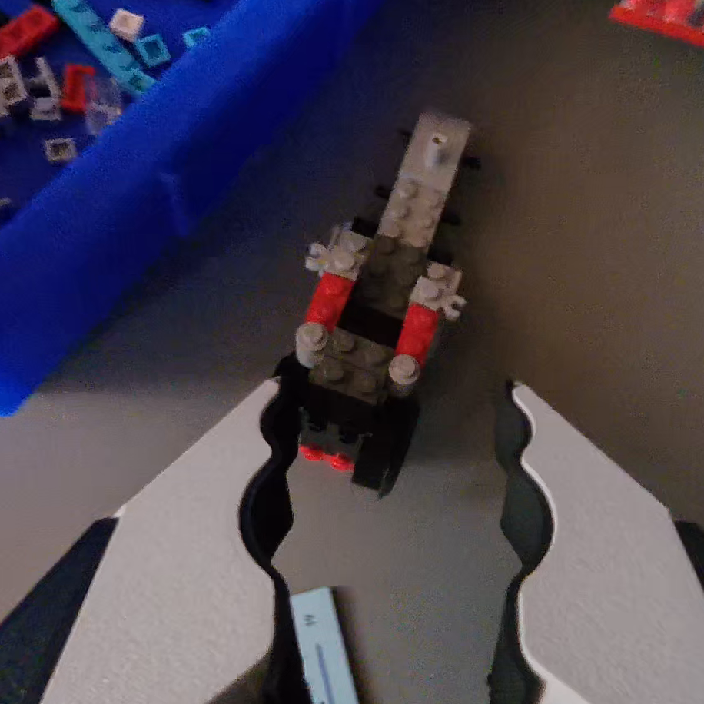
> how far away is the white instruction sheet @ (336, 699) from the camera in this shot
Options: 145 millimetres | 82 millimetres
145 millimetres
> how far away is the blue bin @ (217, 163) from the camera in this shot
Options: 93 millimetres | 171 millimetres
171 millimetres
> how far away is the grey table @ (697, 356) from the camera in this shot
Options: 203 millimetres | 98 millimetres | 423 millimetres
203 millimetres
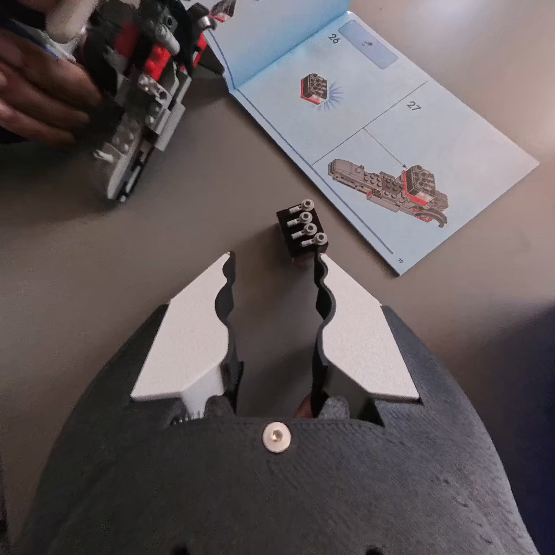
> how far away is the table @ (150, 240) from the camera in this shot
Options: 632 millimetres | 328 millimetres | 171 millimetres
171 millimetres
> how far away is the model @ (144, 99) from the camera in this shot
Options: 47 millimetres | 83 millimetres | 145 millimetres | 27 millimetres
145 millimetres
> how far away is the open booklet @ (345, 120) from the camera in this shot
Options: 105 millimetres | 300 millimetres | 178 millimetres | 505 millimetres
178 millimetres
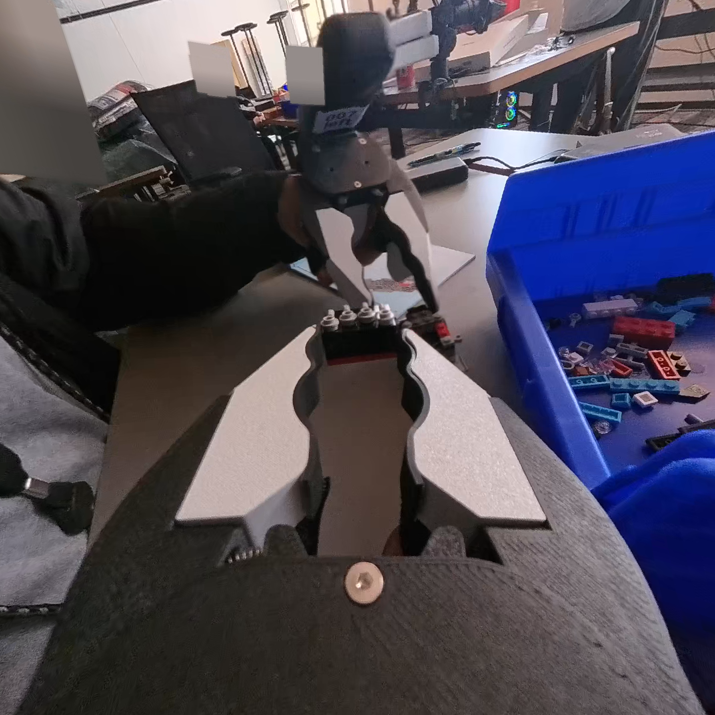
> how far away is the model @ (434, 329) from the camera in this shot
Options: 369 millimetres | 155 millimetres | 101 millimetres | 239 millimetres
239 millimetres
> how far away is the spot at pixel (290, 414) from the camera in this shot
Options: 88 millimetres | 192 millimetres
88 millimetres
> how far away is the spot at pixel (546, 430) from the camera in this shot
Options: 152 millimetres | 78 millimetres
152 millimetres
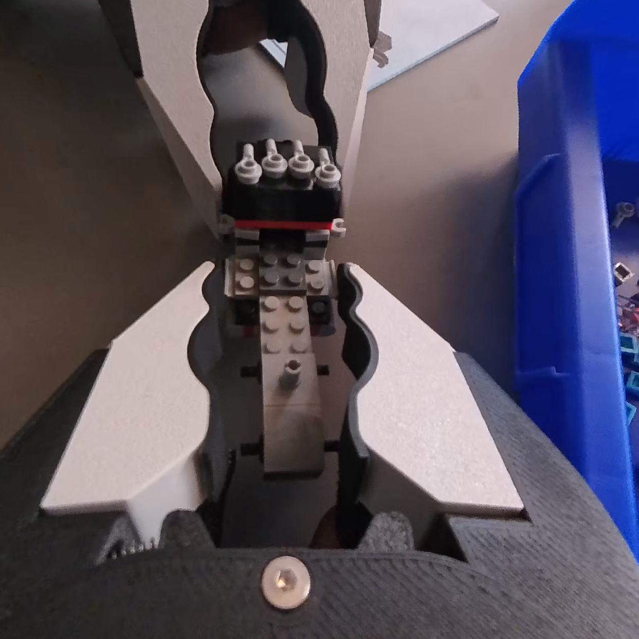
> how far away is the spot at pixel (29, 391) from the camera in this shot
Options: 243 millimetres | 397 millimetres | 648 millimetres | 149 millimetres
149 millimetres
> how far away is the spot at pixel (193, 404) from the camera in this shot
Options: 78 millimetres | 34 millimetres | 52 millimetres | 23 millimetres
78 millimetres
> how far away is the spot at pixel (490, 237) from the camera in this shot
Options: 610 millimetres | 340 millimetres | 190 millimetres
190 millimetres
